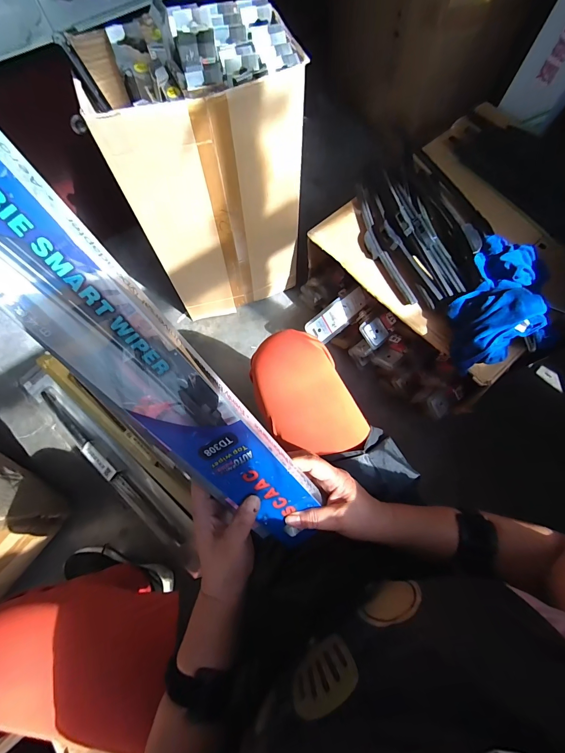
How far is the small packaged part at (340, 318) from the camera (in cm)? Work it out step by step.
Edges: (311, 336), (364, 292)
Physical size ~ 17.5 cm
Apparent size = sqrt((364 - 311)**2 + (336 - 292)**2) = 69 px
Focal length ~ 330 px
Distance from the camera = focal length * physical size / apparent size = 330 * 17.5 / 69 = 83.7 cm
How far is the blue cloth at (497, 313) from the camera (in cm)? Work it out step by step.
Edges: (493, 235), (493, 364)
Physical size ~ 25.6 cm
Apparent size = 364 - 235 = 129 px
Distance from the camera = focal length * physical size / apparent size = 330 * 25.6 / 129 = 65.5 cm
